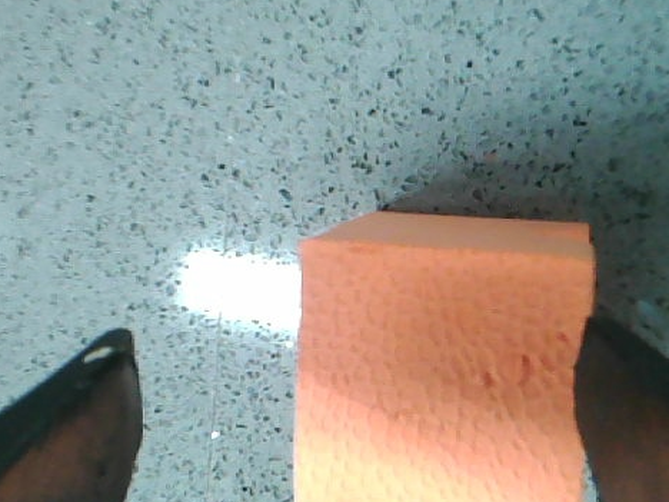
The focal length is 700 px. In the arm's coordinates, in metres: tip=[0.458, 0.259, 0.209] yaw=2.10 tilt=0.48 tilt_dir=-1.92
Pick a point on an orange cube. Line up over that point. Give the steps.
Orange cube: at (446, 365)
Where the gripper would land: (411, 345)
Error right in the image ≈ 0.007 m
Error up in the image ≈ -0.004 m
Image right, in the arm's axes = (cos(yaw), sin(yaw)) = (cos(2.10), sin(2.10)) = (-0.505, 0.863)
Image up, in the arm's axes = (-sin(yaw), cos(yaw)) = (-0.863, -0.505)
Move = error right × image right + error up × image up = 0.007 × (-0.505, 0.863) + (-0.004) × (-0.863, -0.505) = (0.000, 0.008) m
New position = tip + move = (0.458, 0.259) + (0.000, 0.008) = (0.458, 0.267) m
Distance to move = √(0.000² + 0.008²) = 0.008 m
Lined up to begin with (within 0.02 m)? 0.008 < 0.02, so yes
